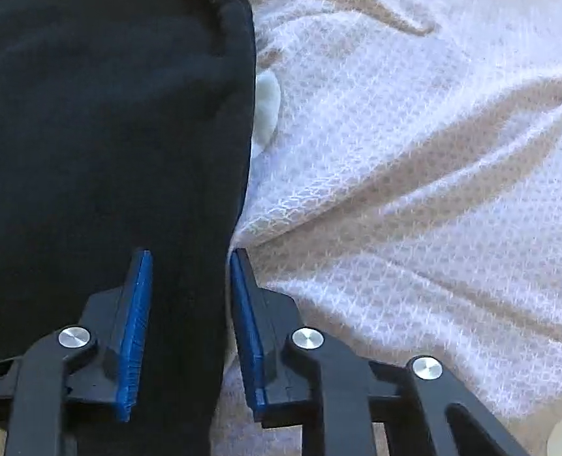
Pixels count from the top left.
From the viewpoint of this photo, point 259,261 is 13 cm away.
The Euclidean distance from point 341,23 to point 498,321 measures 15 cm.
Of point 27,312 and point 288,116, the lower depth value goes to point 27,312.
